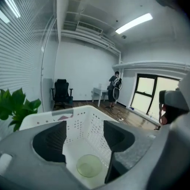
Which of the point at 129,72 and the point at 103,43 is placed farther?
the point at 129,72

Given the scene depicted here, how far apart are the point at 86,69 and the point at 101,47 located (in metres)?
1.493

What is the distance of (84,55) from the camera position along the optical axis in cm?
208.9

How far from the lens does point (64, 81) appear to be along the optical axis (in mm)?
1839

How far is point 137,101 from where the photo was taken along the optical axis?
254.9 cm

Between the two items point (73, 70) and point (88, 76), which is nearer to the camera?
point (73, 70)

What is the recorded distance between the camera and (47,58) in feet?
2.487

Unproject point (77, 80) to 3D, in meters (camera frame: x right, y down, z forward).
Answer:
(-0.729, -0.635, 2.215)

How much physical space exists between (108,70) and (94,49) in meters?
1.267

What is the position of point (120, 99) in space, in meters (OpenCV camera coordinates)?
(1.431, 0.285, 3.112)

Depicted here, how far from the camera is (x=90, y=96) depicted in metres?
2.764

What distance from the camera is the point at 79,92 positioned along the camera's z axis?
94.79 inches

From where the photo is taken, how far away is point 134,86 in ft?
8.230

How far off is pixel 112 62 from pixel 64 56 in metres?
2.518

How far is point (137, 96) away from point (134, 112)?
79.0cm

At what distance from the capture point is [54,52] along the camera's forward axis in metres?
1.090

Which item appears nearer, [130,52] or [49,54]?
[49,54]
